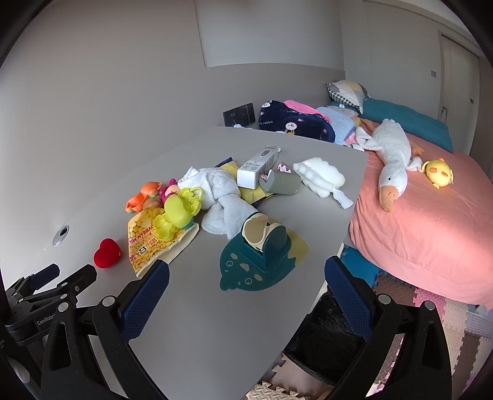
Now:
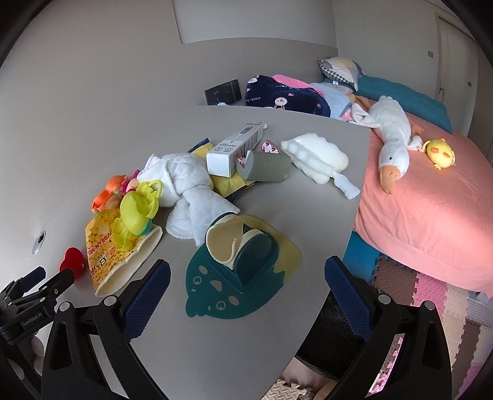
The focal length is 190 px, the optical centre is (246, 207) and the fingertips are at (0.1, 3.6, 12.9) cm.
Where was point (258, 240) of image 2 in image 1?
[279, 230]
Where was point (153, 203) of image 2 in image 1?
[197, 204]
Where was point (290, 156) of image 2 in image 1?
[300, 176]
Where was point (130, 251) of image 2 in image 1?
[171, 241]
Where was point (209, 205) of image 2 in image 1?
[240, 208]
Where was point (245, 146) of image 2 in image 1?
[265, 165]
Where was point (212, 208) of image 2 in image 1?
[242, 211]
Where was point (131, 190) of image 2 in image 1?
[172, 194]
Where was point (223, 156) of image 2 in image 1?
[250, 172]
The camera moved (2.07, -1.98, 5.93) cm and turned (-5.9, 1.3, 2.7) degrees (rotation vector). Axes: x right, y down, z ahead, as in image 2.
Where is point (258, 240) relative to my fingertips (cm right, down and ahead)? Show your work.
Same point in image 1: (279, 230)
Lens distortion: small
Without the rotation = (279, 230) rotated by (5.9, -1.3, -2.7) degrees = (275, 209)
Disparity in y = 209 − 240 = -31 px
Pixels from centre = 209 − 207 = 2 px
Depth = (focal length × move down − pixels from centre × move ahead) ÷ disparity = (190 × (-1.98) − 2 × 5.93) ÷ (-31) = (-376.2 − 11.86) ÷ (-31) = -388.06 ÷ (-31) = 12.5 cm
Right of the camera = (x − centre x) × depth ÷ focal length = (258 − 246) × 12.5 ÷ 190 = 0.8 cm
Down from the camera = (y − centre y) × depth ÷ focal length = (240 − 207) × 12.5 ÷ 190 = 2.2 cm
Offset = (right, down, depth) − fingertips = (0.8, 2.2, 12.5) − (0.1, 3.6, 12.9) = (0.7, -1.4, -0.4) cm
If I closed now, would that point be between the fingertips? maybe
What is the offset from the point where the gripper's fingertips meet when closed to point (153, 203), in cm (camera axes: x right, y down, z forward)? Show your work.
Same point in image 1: (197, 204)
Lens distortion: too large to triangulate
Estimated depth ≈ 15.7 cm
Right of the camera ≈ -8.4 cm
Down from the camera ≈ -0.3 cm
Offset = (right, down, depth) − fingertips = (-8.4, -0.3, 15.7) − (0.1, 3.6, 12.9) = (-8.5, -3.9, 2.8) cm
If I closed now, would that point be between the fingertips? no
